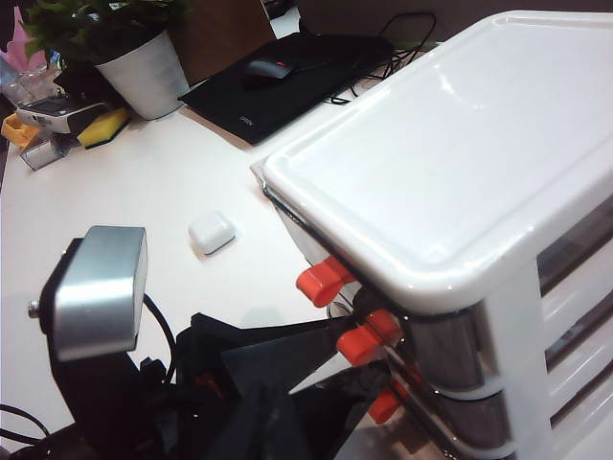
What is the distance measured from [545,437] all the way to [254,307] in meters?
0.243

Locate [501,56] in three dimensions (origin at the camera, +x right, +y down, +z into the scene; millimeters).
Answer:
(89, -81, 206)

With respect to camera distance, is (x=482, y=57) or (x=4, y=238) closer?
(x=482, y=57)

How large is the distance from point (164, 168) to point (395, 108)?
1.848 ft

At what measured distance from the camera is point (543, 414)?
177 mm

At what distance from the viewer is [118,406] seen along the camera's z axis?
0.175 meters

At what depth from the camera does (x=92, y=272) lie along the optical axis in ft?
0.485

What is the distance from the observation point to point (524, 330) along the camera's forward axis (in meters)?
0.142

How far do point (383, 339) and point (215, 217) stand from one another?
318 millimetres

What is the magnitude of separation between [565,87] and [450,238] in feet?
0.283

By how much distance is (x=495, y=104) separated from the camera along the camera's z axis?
0.177m

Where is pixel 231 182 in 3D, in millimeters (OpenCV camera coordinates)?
(-106, -61, 572)

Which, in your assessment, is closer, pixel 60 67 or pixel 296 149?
pixel 296 149

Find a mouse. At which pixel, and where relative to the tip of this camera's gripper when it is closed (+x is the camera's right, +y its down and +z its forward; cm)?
[267,69], offset (-6.5, -30.4, 63.6)

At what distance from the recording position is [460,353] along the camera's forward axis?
0.138m

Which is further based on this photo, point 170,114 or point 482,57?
point 170,114

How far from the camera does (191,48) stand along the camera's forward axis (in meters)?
0.945

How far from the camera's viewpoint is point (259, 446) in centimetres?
8.6

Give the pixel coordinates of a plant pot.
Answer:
(144,71)
